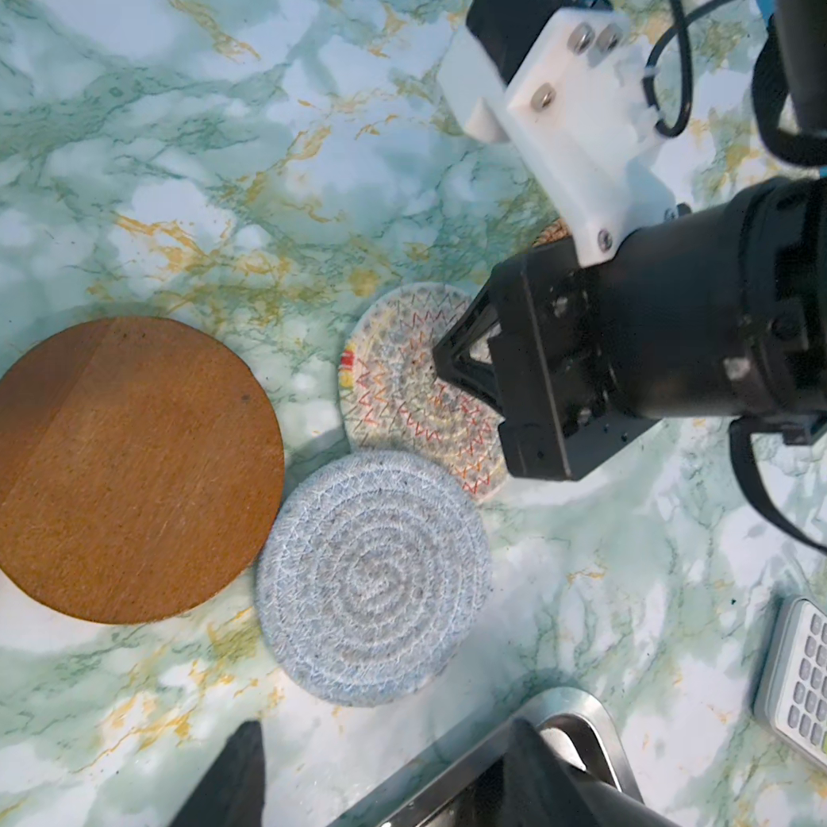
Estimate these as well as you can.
true width of the grey coaster at column 374, row 580 = 108 millimeters
the grey coaster at column 374, row 580 vs the scuffed brown disc at column 125, row 448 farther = the grey coaster
